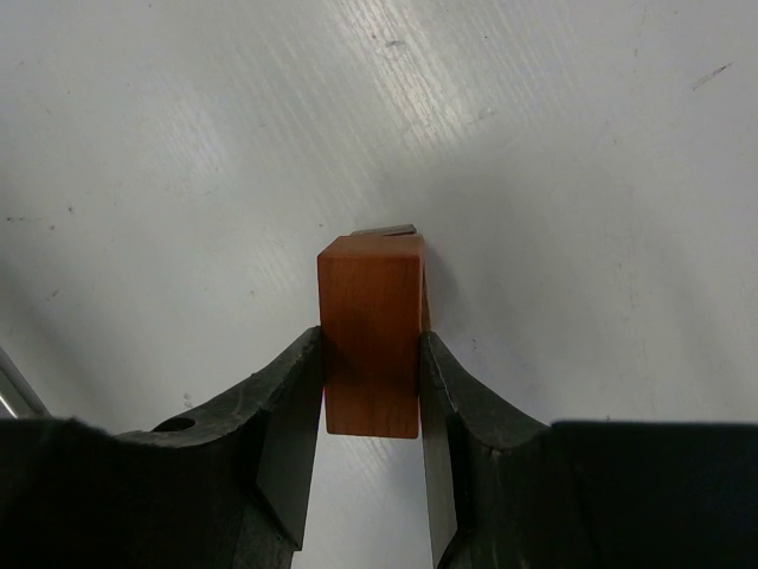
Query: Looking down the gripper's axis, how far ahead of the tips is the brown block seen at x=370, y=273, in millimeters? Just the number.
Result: 6
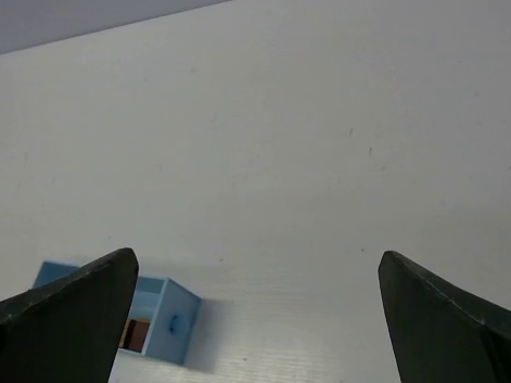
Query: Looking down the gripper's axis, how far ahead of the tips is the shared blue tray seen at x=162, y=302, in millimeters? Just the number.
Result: 106
